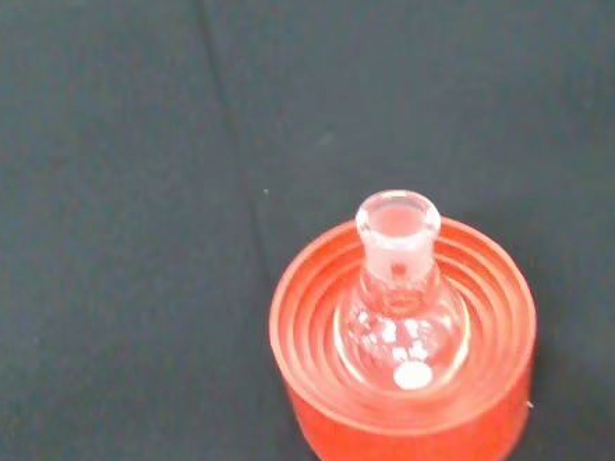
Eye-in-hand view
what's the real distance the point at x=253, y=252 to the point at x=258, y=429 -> 3.4 inches
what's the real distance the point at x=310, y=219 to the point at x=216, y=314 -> 2.5 inches
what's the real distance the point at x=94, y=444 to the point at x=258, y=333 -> 3.2 inches
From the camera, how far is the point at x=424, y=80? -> 17.6 inches
